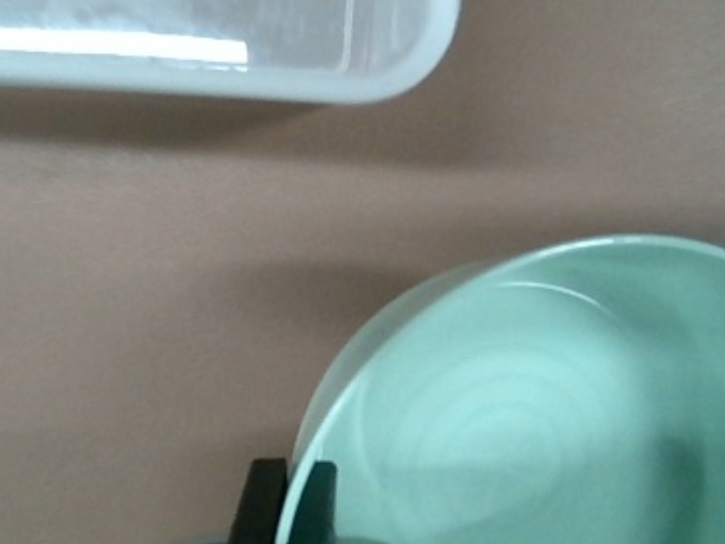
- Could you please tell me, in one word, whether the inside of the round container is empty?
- Yes
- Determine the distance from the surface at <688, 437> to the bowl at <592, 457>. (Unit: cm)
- 2 centimeters
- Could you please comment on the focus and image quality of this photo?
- The image is somewhat soft and grainy, with little fine detail.
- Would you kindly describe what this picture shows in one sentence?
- A pale green bowl with dark gripper fingers at its rim sits on a brown surface, with part of a clear or white plastic container at the top left.
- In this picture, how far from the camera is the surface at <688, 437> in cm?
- 18 centimeters
